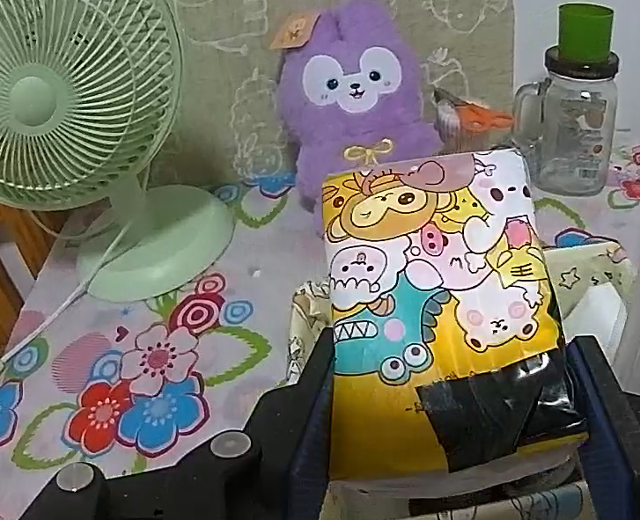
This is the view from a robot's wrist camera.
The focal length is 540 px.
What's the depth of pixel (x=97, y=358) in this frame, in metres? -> Maybe 0.423 m.
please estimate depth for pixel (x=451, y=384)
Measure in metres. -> I'd estimate 0.097 m.
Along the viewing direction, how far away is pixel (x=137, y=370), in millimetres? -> About 406 mm.
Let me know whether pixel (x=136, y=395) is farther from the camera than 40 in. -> Nope
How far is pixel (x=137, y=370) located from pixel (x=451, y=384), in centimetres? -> I get 35.9 cm.
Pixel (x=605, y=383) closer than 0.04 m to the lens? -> Nope
